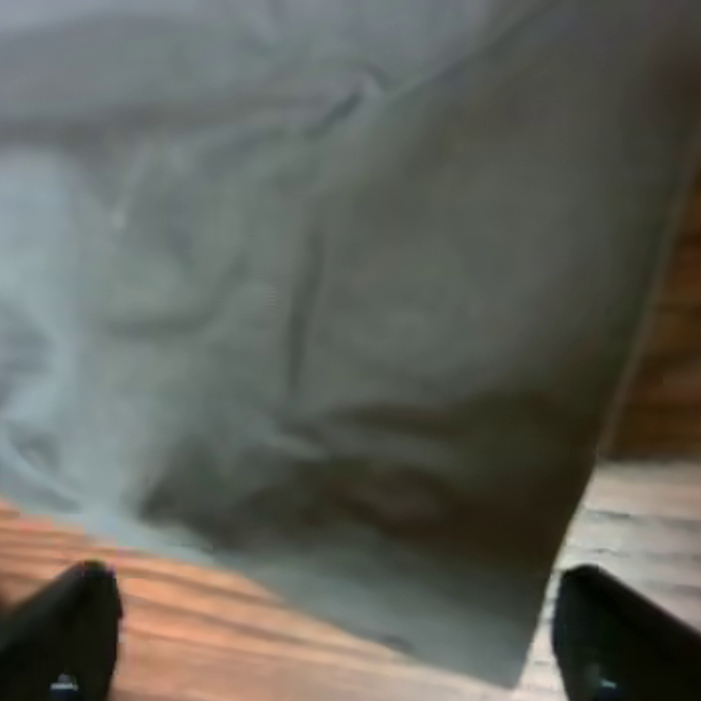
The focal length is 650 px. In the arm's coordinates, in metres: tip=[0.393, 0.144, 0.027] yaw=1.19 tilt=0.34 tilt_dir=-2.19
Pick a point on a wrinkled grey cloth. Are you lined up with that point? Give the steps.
Wrinkled grey cloth: pixel (177, 264)
Going straight down, the gripper lands at: (390, 488)
Offset right in the image: about -0.044 m
Offset up in the image: about 0.040 m
Image right, in the arm's axes = (cos(yaw), sin(yaw)) = (cos(1.19), sin(1.19)) = (0.372, 0.928)
Image up, in the arm's axes = (-sin(yaw), cos(yaw)) = (-0.928, 0.372)
Move = offset right * image right + offset up * image up = -0.044 * (0.372, 0.928) + 0.040 * (-0.928, 0.372) = (-0.053, -0.026) m
Target = tip + move = (0.393, 0.144) + (-0.053, -0.026) = (0.340, 0.118) m
Length of the move = sqrt((-0.053)^2 + (-0.026)^2) = 0.059 m
Lined up (within 0.02 m)? 0.059 >= 0.02, so no
